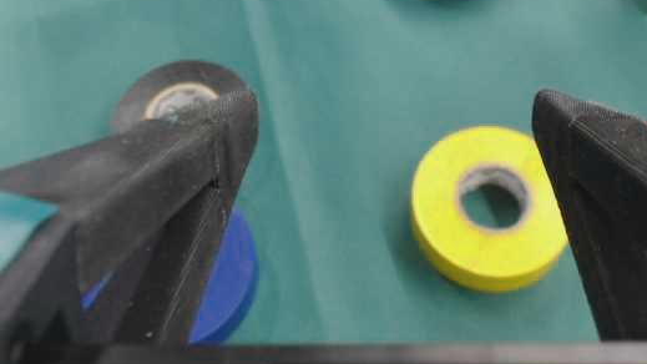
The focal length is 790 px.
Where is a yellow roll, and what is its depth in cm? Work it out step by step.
Position in the image: (483, 258)
Edges: (456, 132), (509, 289)
Size in pixels = sqrt((509 - 456)^2 + (289 - 132)^2) = 166 px
Physical size ≈ 7.8 cm
Depth = focal length * physical size / size in pixels = 790 * 7.8 / 166 = 37.1 cm
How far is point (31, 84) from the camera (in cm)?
41.6
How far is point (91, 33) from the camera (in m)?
0.438
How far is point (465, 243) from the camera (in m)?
0.354
